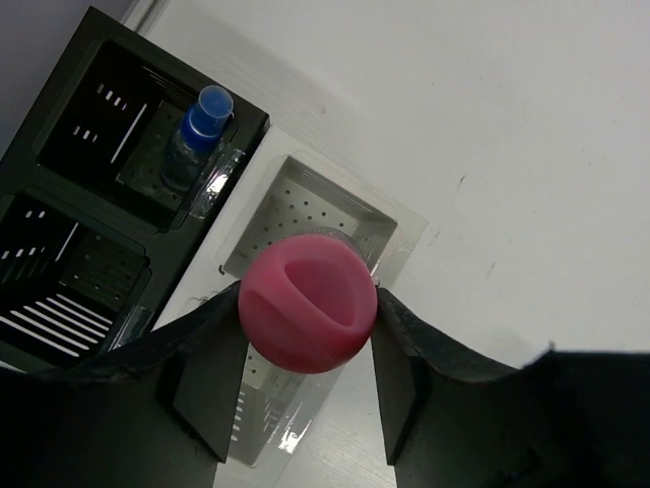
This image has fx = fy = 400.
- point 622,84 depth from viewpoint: 0.385 m.
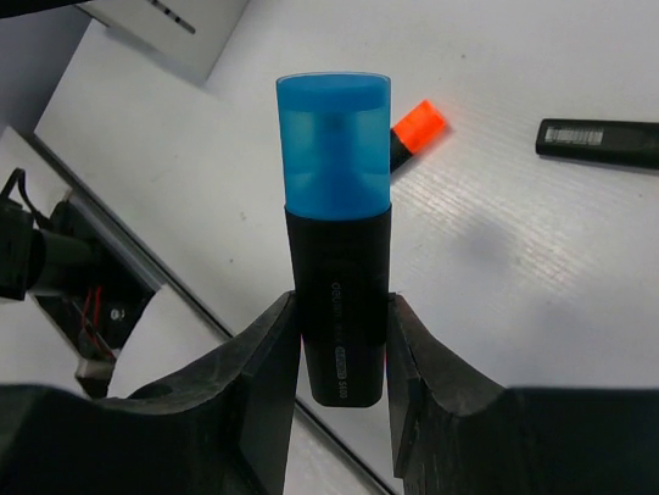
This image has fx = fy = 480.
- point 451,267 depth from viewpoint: 0.319 m.
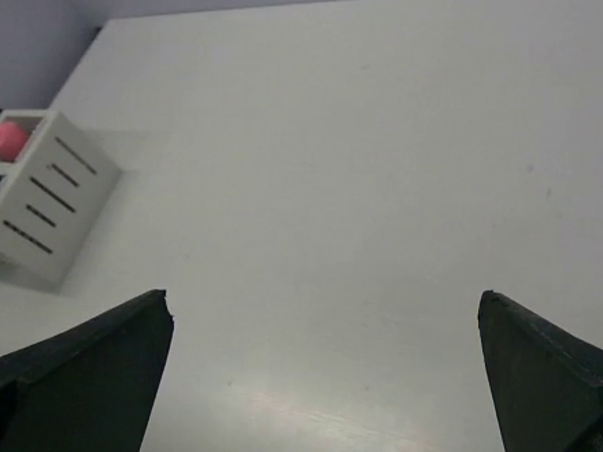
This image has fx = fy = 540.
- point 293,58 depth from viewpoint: 0.789 m.
